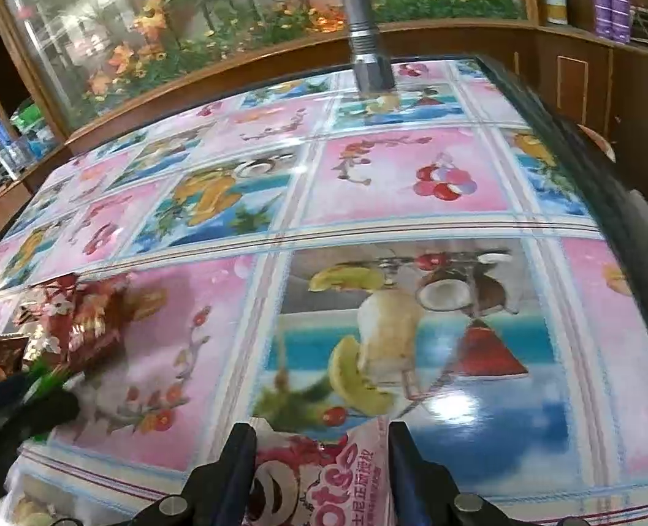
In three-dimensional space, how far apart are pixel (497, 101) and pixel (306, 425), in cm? From pixel (497, 101) to pixel (306, 425) it is 35.5 centimetres.
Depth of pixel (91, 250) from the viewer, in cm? From the viewpoint of this photo, pixel (91, 250) is 29.7 centimetres away.
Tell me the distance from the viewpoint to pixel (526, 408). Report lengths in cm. The range from the camera to pixel (526, 408) is 11.5 centimetres.
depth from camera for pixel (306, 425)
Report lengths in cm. Pixel (306, 425) sits 13.2 centimetres from the camera.
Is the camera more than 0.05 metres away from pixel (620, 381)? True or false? True.
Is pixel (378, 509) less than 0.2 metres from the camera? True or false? True.
